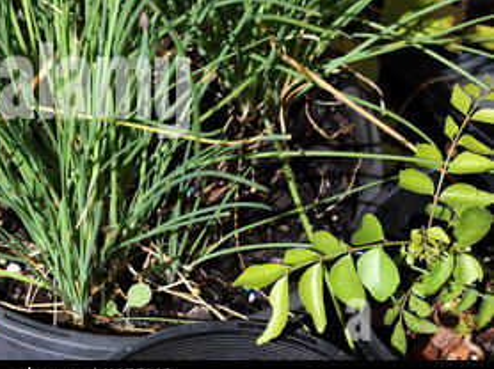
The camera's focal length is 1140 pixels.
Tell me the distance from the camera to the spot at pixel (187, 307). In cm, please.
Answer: around 73.9 centimetres
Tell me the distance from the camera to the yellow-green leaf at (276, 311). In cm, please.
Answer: around 61.4 centimetres
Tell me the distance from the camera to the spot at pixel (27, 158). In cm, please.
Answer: around 67.6 centimetres
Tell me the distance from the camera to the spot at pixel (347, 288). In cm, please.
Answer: around 60.7 centimetres
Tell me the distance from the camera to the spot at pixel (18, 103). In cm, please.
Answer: around 67.3 centimetres
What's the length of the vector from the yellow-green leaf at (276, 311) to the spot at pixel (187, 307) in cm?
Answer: around 13.2 centimetres
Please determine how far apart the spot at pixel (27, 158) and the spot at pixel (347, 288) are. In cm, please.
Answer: around 19.9 centimetres
